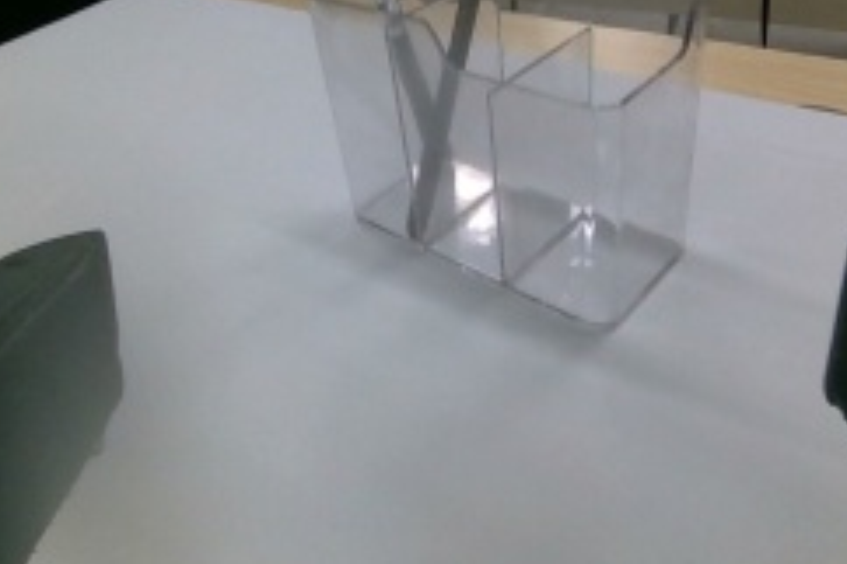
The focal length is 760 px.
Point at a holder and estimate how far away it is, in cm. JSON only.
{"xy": [516, 92], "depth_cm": 22.5}
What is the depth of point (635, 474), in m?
0.209
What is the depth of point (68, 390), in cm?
7.7
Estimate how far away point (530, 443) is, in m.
0.222
